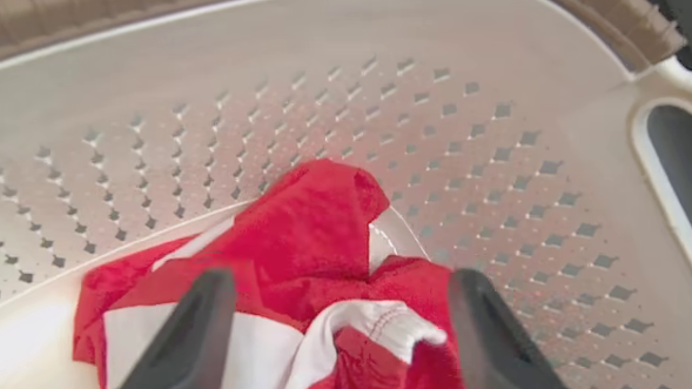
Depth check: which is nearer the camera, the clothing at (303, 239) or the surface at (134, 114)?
That's the surface at (134, 114).
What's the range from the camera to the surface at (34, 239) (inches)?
Close to 7.8 inches.
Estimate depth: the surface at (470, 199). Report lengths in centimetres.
Its depth is about 23.7 centimetres.
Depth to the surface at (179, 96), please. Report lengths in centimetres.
16.8 centimetres from the camera.
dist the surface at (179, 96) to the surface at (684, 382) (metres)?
Looks like 0.184 metres.
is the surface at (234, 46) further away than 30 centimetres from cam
no
